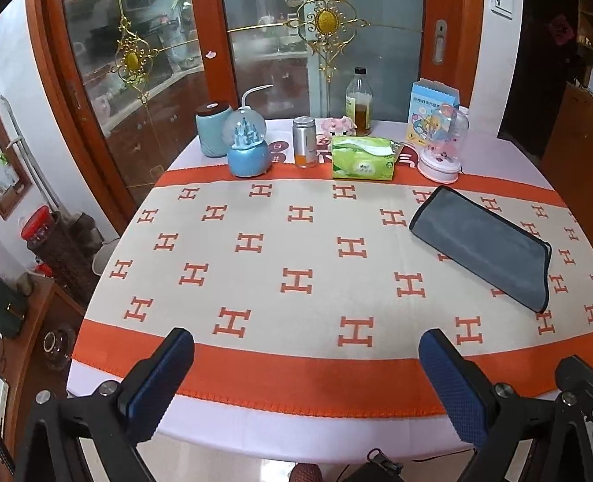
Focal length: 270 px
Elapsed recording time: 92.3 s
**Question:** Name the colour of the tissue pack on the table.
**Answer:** Green and white

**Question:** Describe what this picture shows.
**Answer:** Two dark gripper arms reach toward a table covered with a patterned cloth, with a dark pouch on it and bottles, a can and other small items along its far side.

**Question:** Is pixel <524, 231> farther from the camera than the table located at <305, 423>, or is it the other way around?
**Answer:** pixel <524, 231>

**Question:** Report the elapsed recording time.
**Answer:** The elapsed recording time is 92.3 s.

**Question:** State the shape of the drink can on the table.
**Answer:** Cylindrical

